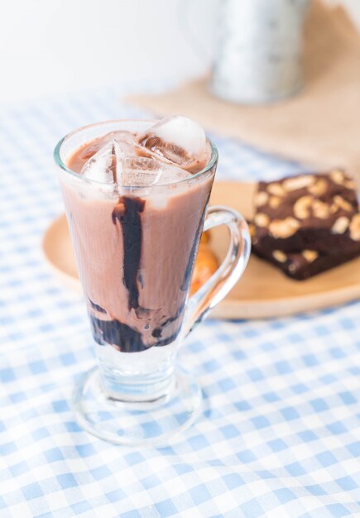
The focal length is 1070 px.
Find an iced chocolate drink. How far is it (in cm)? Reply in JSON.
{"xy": [141, 267], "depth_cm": 48.0}
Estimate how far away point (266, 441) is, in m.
0.512
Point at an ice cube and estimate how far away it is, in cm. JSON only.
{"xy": [178, 142], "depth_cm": 48.3}
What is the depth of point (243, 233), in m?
0.533
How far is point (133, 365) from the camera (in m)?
0.518
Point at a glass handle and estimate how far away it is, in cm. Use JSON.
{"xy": [224, 269], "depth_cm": 54.1}
